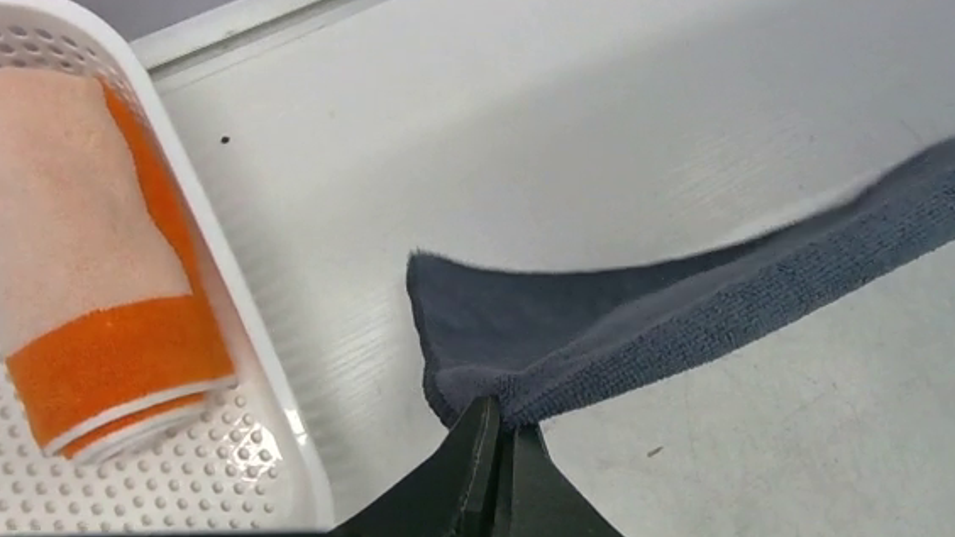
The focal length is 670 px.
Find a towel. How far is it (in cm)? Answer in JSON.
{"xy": [109, 337], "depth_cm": 31.3}
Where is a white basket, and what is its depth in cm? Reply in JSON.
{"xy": [241, 468], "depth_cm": 40.0}
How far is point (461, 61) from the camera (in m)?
0.448
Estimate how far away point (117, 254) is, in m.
0.324
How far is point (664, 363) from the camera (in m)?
0.147
